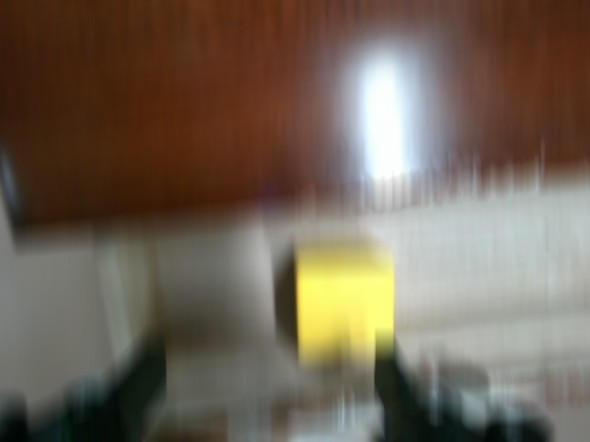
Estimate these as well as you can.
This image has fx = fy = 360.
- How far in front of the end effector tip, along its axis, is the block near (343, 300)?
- 17 mm.
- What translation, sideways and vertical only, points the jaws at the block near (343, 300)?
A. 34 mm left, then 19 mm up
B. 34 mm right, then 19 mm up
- B
